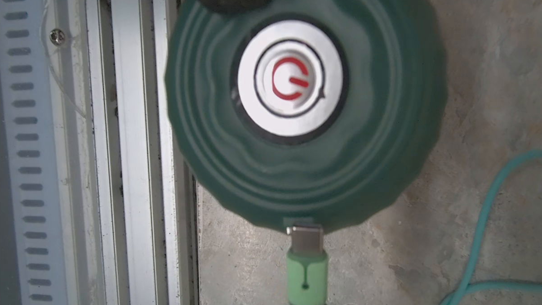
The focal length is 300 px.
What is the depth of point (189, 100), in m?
0.076
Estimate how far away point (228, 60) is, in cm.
7.4
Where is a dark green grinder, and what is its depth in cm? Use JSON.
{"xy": [306, 165], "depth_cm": 7.5}
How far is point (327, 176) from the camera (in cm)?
7.5
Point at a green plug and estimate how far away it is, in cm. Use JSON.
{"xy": [308, 272], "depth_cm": 7.9}
